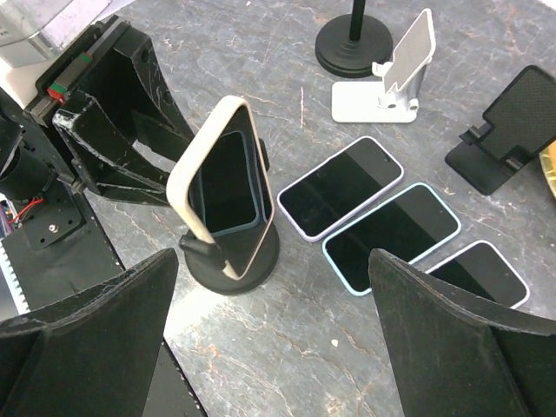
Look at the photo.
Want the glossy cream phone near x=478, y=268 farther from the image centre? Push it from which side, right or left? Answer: left
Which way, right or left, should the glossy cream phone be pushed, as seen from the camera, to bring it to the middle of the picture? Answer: left
